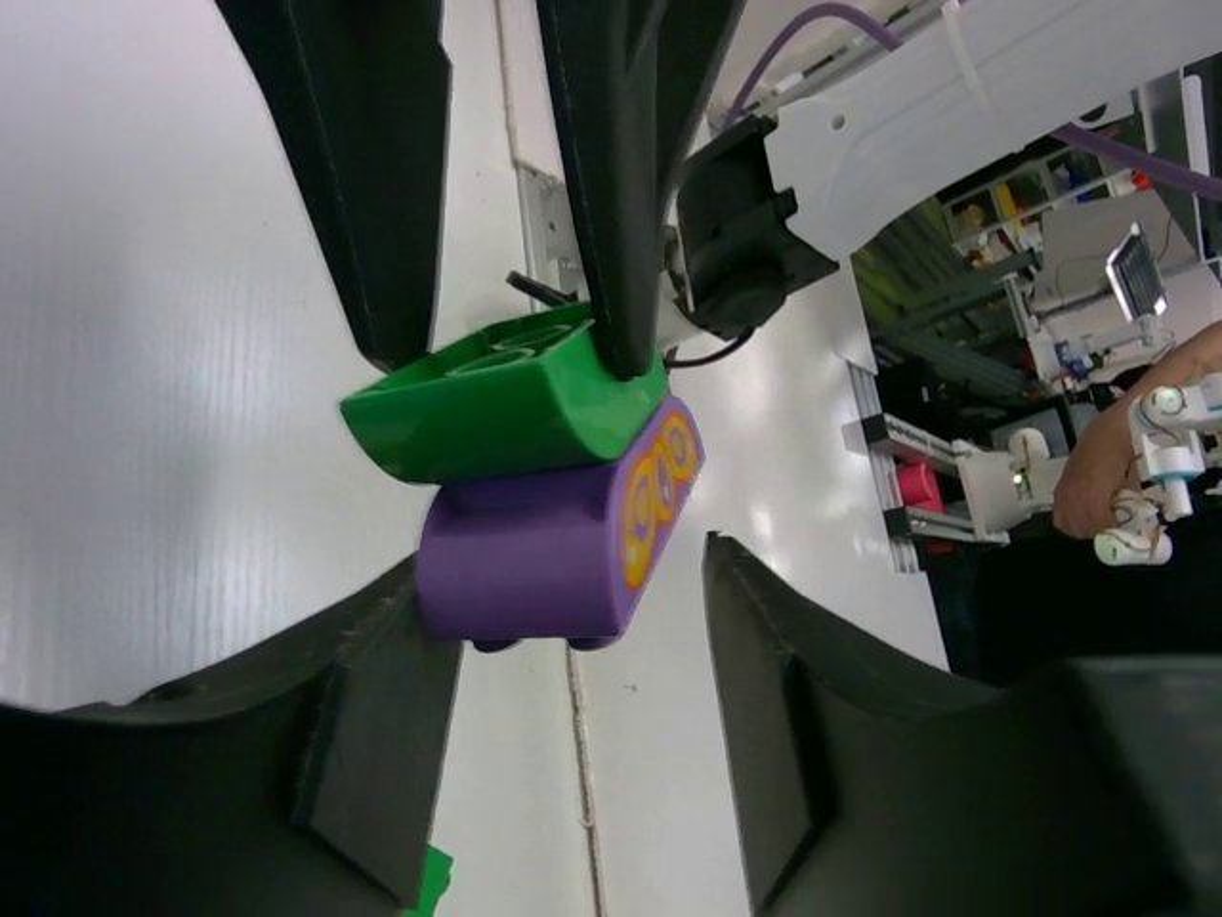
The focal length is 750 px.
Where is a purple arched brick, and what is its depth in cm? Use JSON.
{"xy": [531, 554], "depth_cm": 10.4}
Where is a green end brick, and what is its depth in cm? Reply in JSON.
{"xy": [520, 400], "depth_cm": 9.4}
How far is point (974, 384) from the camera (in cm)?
273.6
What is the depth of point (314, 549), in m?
0.297
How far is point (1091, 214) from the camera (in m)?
3.053
